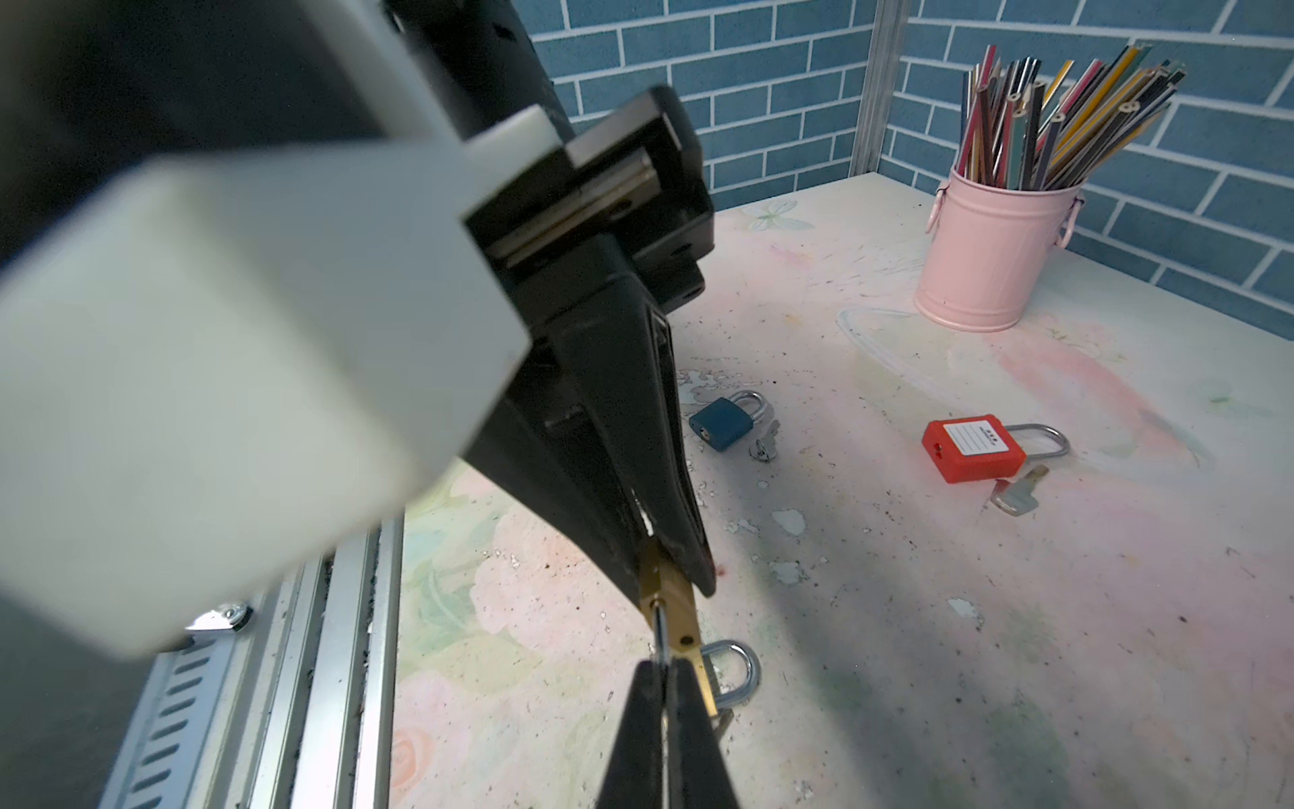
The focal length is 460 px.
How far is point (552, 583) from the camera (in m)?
0.284
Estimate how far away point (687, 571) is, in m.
0.120
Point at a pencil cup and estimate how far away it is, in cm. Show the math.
Pixel: (999, 228)
Endpoints: (985, 331), (1009, 190)
Size in pixels = sqrt((1009 - 985)**2 + (331 - 190)**2) = 143 px
Real size ~ 11.3 cm
Depth = focal length * real size / size in pixels = 460 * 11.3 / 143 = 36.3 cm
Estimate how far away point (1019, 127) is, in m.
0.308
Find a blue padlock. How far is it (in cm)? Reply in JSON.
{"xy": [721, 423], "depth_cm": 35.1}
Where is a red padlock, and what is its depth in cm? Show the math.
Pixel: (972, 447)
Endpoints: (929, 453), (1066, 438)
Size in pixels = sqrt((1066 - 929)**2 + (453 - 438)**2) = 138 px
Real size ~ 9.9 cm
Depth = focal length * real size / size in pixels = 460 * 9.9 / 138 = 33.0 cm
